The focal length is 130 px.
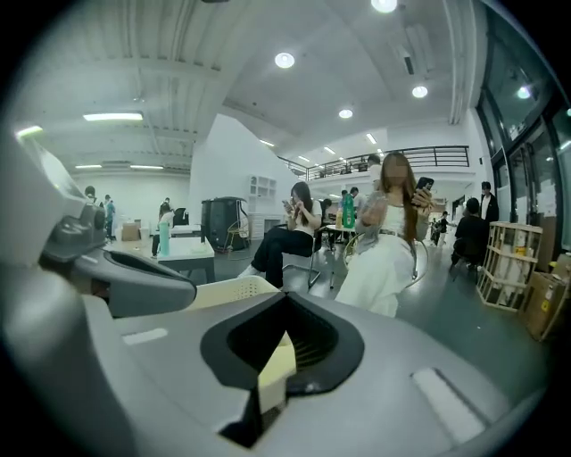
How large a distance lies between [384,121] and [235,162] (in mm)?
5693

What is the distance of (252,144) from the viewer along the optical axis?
359.6 centimetres

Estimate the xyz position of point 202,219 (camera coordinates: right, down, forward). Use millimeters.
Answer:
(-1784, -153, 2530)

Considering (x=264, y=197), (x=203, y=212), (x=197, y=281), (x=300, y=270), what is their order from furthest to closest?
(x=264, y=197), (x=203, y=212), (x=300, y=270), (x=197, y=281)

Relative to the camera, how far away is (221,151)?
291.0 centimetres

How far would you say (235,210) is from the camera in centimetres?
242.1

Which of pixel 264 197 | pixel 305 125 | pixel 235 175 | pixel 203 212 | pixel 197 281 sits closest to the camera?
pixel 197 281

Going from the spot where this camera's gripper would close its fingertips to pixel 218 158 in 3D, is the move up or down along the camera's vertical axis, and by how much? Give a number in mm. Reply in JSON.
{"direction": "up", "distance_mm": 1712}

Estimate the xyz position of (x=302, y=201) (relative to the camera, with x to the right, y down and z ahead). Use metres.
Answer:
(0.147, -0.256, 1.345)

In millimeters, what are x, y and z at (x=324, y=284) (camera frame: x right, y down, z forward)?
(420, 661, 1436)

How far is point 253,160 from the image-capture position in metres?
3.659

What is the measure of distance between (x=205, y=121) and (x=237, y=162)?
1537 mm

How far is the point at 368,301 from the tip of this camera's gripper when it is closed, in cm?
47.7

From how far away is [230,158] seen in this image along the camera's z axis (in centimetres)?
311.4

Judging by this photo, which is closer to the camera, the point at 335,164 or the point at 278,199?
the point at 278,199

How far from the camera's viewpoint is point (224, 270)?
1642 millimetres

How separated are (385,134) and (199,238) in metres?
7.048

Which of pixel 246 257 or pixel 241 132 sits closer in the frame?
pixel 246 257

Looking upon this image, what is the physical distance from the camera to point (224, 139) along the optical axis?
2924mm

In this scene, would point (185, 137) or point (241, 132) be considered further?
point (241, 132)

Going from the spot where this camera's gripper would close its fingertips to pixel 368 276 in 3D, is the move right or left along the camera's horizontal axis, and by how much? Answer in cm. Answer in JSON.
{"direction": "right", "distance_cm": 29.4}

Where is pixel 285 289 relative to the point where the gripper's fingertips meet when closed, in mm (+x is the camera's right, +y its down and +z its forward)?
(-9, 602, 1208)

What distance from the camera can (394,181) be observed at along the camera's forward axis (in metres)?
0.698

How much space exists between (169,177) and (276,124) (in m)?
5.193

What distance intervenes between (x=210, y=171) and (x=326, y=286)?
323.7 cm

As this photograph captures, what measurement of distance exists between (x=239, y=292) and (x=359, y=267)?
433 mm

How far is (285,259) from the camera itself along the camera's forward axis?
7.371 feet
